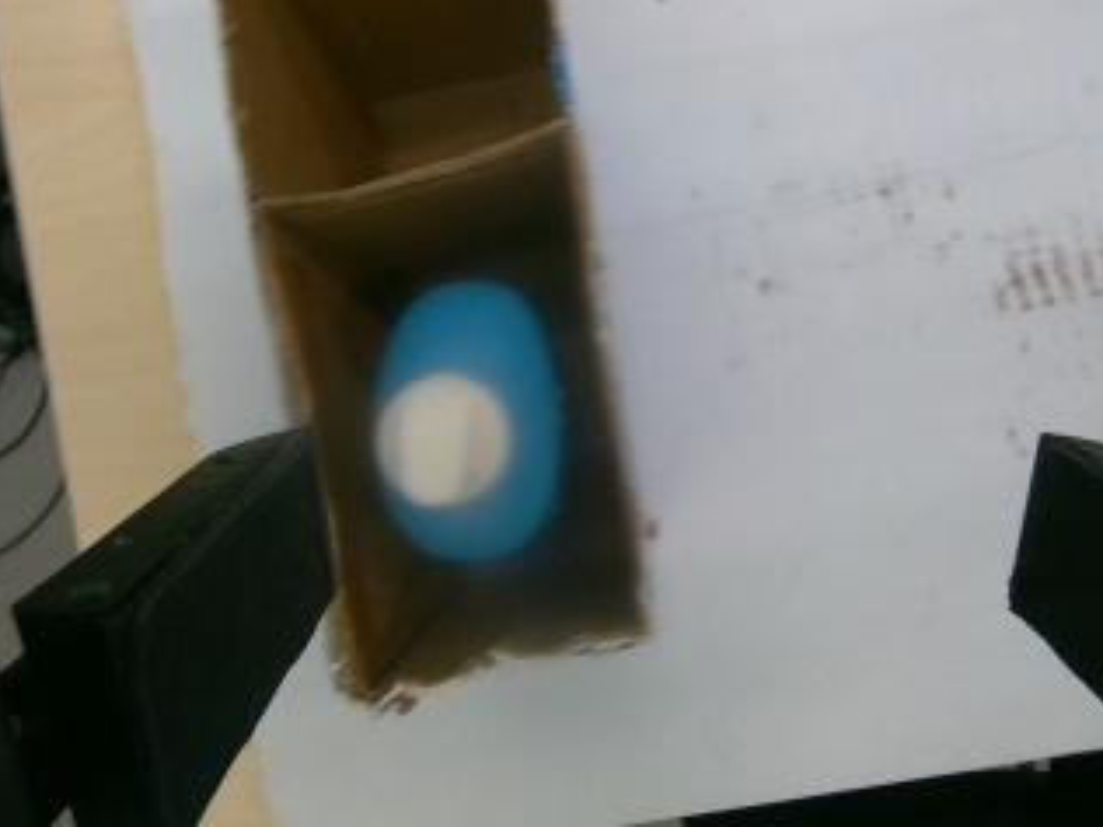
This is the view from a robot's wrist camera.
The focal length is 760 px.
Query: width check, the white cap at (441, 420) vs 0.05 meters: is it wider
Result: No.
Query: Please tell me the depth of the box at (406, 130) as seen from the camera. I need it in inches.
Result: It's 14.9 inches away.
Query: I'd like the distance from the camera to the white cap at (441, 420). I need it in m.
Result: 0.187 meters from the camera.
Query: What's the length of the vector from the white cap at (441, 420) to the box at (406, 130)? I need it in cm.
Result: About 24.6 centimeters apart.
